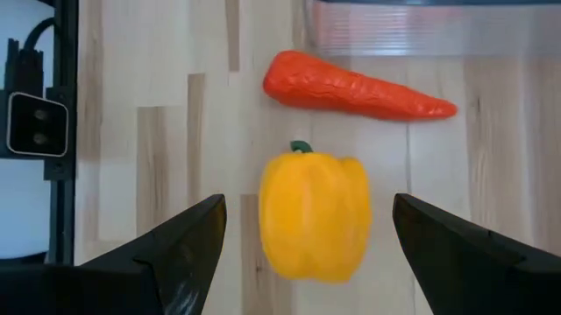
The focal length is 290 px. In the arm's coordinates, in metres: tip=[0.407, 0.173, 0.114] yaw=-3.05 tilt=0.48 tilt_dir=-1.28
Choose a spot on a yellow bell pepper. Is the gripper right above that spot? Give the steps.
Yellow bell pepper: at (313, 214)
Spot straight below the gripper: (312, 202)
Gap right in the picture ≈ 0.000 m
Gap up in the picture ≈ -0.007 m
Picture right, in the arm's axes = (cos(yaw), sin(yaw)) = (cos(-3.05), sin(-3.05)) = (-0.996, -0.091)
Picture up, in the arm's axes = (-sin(yaw), cos(yaw)) = (0.091, -0.996)
Move = gap right × picture right + gap up × picture up = 0.000 × (-0.996, -0.091) + (-0.007) × (0.091, -0.996) = (-0.001, 0.007) m
Target = tip + move = (0.407, 0.173) + (-0.001, 0.007) = (0.406, 0.180) m
Length of the move = √((-0.001)² + 0.007²) = 0.007 m
Lined up (within 0.02 m)? 0.007 < 0.02, so yes
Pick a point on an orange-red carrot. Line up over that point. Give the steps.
Orange-red carrot: at (356, 86)
Spot straight below the gripper: (312, 202)
Gap right in the picture ≈ 0.031 m
Gap up in the picture ≈ 0.079 m
Picture right, in the arm's axes = (cos(yaw), sin(yaw)) = (cos(-3.05), sin(-3.05)) = (-0.996, -0.091)
Picture up, in the arm's axes = (-sin(yaw), cos(yaw)) = (0.091, -0.996)
Move = gap right × picture right + gap up × picture up = 0.031 × (-0.996, -0.091) + 0.079 × (0.091, -0.996) = (-0.024, -0.082) m
Target = tip + move = (0.407, 0.173) + (-0.024, -0.082) = (0.383, 0.091) m
Length of the move = √((-0.024)² + (-0.082)²) = 0.085 m
Lined up to begin with (within 0.02 m)? 0.085 ≥ 0.02, so no
